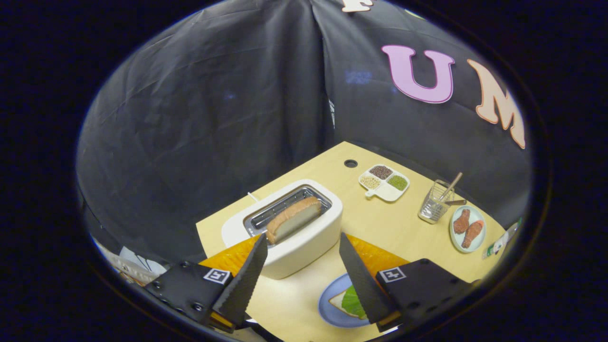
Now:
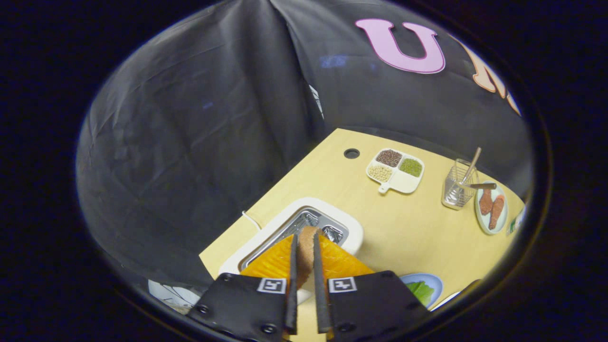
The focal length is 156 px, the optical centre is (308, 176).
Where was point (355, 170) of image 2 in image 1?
[349, 176]
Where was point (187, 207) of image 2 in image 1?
[195, 182]
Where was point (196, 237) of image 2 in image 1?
[194, 212]
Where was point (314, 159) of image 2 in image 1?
[318, 162]
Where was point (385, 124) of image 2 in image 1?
[387, 144]
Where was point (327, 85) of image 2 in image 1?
[344, 101]
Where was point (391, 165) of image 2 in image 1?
[380, 178]
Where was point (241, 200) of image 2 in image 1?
[245, 187]
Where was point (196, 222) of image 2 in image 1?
[199, 197]
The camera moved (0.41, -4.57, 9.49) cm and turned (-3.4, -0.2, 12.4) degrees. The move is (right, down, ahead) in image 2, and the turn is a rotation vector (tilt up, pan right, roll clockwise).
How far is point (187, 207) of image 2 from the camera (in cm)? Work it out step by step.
Match in image 1: (195, 182)
Lens distortion: too large to triangulate
Estimated depth ≈ 51.1 cm
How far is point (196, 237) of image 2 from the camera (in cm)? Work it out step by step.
Match in image 1: (194, 212)
Lens distortion: too large to triangulate
Estimated depth ≈ 57.0 cm
